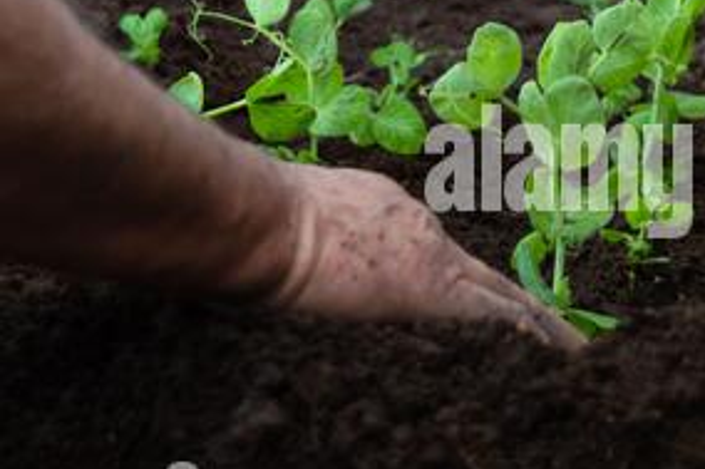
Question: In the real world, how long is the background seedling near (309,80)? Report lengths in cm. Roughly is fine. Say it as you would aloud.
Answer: Sixteen centimetres.

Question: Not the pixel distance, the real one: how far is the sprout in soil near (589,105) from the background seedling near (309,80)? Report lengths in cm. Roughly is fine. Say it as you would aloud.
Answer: Twenty centimetres.

